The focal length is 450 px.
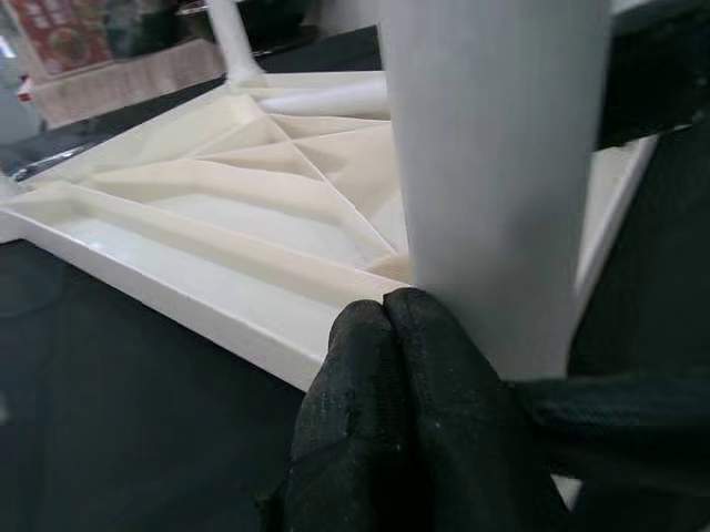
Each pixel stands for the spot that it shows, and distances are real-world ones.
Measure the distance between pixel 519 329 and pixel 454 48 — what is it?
0.183 feet

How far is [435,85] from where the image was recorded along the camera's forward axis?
7.4 centimetres

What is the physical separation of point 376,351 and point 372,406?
0.011 meters

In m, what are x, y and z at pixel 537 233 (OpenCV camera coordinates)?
(0.033, -0.006, 0.083)

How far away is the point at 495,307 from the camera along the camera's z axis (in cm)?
9.0

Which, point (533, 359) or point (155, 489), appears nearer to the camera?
point (533, 359)

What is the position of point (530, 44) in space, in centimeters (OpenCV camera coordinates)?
(2.6, -3.3, 6.8)

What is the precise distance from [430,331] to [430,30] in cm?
4.7

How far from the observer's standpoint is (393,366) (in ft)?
0.221

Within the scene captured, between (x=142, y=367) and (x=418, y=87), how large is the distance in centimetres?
22.3

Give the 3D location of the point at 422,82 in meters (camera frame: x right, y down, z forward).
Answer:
(0.010, -0.031, 0.076)

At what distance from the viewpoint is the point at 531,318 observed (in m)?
0.093

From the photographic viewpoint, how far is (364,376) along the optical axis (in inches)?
2.52

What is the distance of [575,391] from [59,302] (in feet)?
1.094

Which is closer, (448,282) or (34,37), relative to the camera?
(448,282)

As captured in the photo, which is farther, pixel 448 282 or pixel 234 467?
pixel 234 467

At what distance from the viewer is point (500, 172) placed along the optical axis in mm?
76

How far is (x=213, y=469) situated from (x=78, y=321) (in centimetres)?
15.9

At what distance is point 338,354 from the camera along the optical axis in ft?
0.232

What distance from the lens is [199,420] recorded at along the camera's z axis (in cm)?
20.7

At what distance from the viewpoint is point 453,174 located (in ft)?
0.258

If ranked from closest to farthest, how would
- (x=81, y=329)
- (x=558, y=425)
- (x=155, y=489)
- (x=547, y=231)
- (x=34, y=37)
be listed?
(x=558, y=425) → (x=547, y=231) → (x=155, y=489) → (x=81, y=329) → (x=34, y=37)

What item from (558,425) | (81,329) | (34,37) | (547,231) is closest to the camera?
(558,425)
